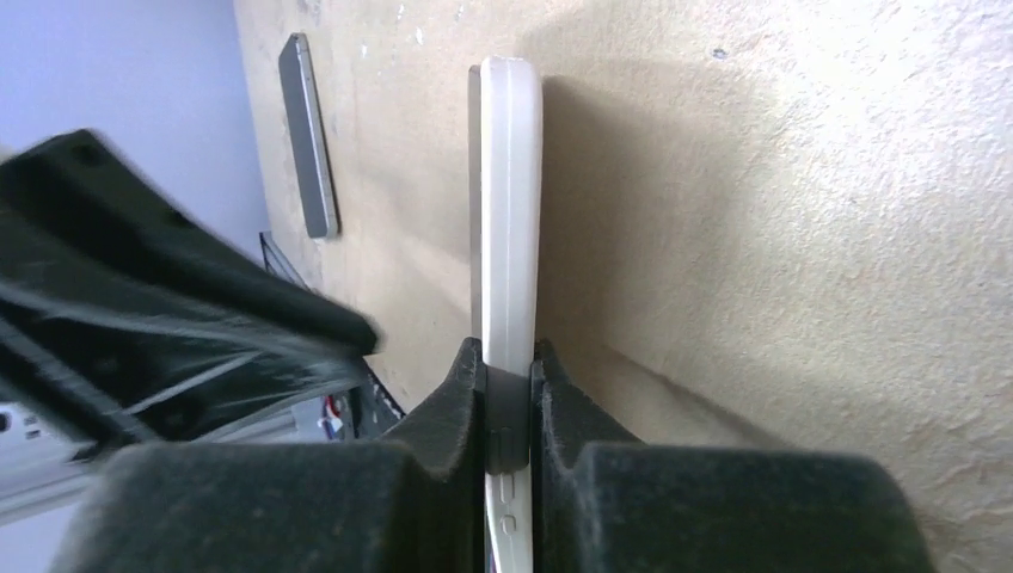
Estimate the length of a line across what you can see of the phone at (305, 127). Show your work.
Physical size ~ 14.5 cm
Edges: (290, 35), (324, 238)
Apparent size = sqrt((324 - 290)**2 + (238 - 35)**2) = 206 px
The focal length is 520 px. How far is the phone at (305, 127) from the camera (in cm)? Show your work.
Distance from the camera = focal length * physical size / apparent size = 520 * 14.5 / 206 = 36.6 cm
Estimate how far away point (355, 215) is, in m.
0.35
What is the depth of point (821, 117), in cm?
9.7
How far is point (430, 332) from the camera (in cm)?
28.1
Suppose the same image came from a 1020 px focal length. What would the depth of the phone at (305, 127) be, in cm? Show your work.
Distance from the camera = focal length * physical size / apparent size = 1020 * 14.5 / 206 = 71.8 cm
